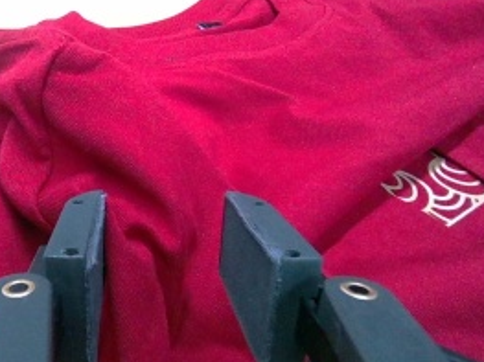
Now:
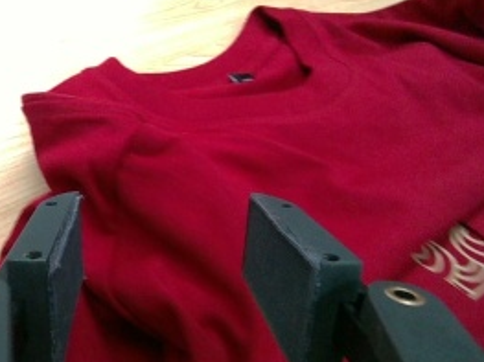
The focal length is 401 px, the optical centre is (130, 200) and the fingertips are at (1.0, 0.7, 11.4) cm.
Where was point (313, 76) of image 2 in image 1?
[282, 14]
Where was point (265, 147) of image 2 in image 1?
[223, 81]
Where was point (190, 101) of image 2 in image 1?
[151, 48]
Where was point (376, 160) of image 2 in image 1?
[343, 90]
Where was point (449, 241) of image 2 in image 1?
[427, 173]
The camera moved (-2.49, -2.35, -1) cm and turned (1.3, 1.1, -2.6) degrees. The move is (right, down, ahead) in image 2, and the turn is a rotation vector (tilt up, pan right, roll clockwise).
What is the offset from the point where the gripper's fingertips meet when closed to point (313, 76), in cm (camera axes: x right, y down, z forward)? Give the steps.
Match in image 1: (282, 14)
Lens distortion: small
Without the rotation = (282, 14) rotated by (-1.3, -1.1, 2.6) degrees = (280, 33)
Disparity in y = 33 − 76 = -43 px
Pixels from centre = 33 − 200 = -167 px
Depth = (focal length × move down − pixels from centre × move ahead) / disparity = (401 × (-2.35) − (-167) × (-1)) / (-43) = (-942.35 − 167) / (-43) = -1109.35 / (-43) = 25.8 cm
Right of the camera ≈ 11.9 cm
Down from the camera ≈ -8.1 cm
From the fingertips = (right, down, depth) − fingertips = (11.9, -8.1, 25.8) − (1.0, 0.7, 11.4) = (10.9, -8.8, 14.4) cm
Between the fingers? no
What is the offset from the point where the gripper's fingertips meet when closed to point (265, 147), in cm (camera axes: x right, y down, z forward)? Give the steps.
Match in image 1: (223, 81)
Lens distortion: small
Without the rotation = (223, 81) rotated by (-1.3, -1.1, 2.6) degrees = (219, 95)
Disparity in y = 95 − 147 = -52 px
Pixels from centre = 95 − 200 = -105 px
Depth = (focal length × move down − pixels from centre × move ahead) / disparity = (401 × (-2.35) − (-105) × (-1)) / (-52) = (-942.35 − 105) / (-52) = -1047.35 / (-52) = 20.1 cm
Right of the camera = (x − centre x) × depth / focal length = (265 − 130) × 20.1 / 401 = 6.8 cm
Down from the camera = (y − centre y) × depth / focal length = (147 − 200) × 20.1 / 401 = -2.7 cm
From the fingertips = (right, down, depth) − fingertips = (6.8, -2.7, 20.1) − (1.0, 0.7, 11.4) = (5.8, -3.4, 8.7) cm
Between the fingers? no
